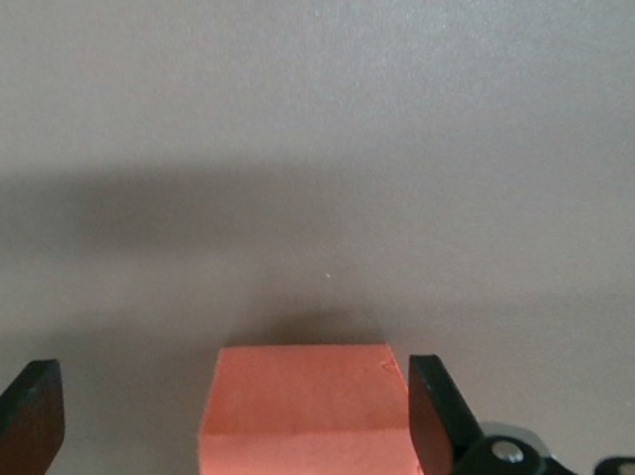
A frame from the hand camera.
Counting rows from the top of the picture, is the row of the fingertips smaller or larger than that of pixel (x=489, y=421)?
Smaller.
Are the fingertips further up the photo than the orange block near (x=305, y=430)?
Yes.
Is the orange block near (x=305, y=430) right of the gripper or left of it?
Right.
